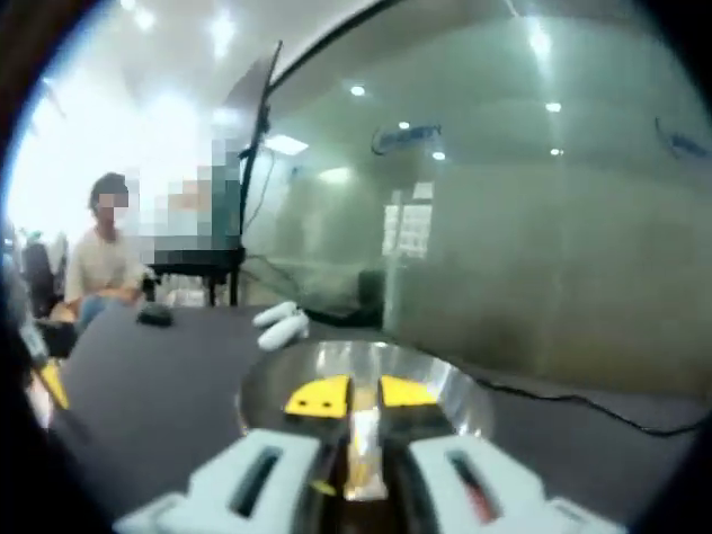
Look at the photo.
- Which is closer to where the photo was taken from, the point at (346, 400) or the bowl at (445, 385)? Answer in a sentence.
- The point at (346, 400) is nearer.
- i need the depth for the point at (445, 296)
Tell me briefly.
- Looks like 51.2 cm.
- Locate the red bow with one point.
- No red bow in view, so I can't say.
